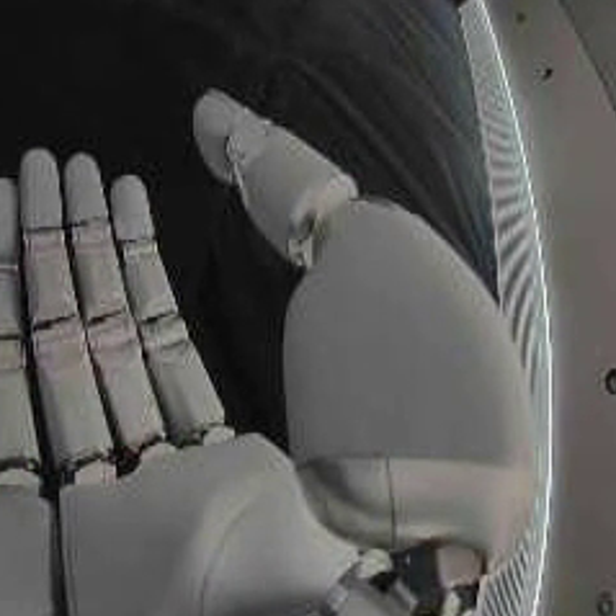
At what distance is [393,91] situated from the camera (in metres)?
1.320

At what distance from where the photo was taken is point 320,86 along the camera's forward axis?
3.261 ft

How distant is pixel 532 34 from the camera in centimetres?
205.5

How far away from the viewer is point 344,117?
3.474 feet

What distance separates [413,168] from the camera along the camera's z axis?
1345mm
